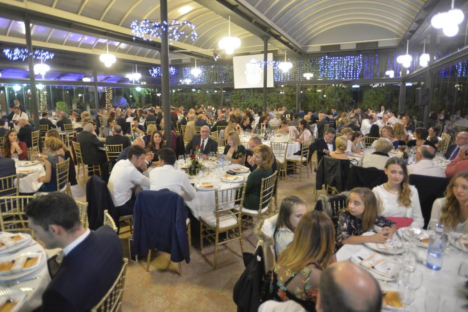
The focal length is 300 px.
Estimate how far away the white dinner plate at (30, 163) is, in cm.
513.3
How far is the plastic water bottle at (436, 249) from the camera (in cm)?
207.0
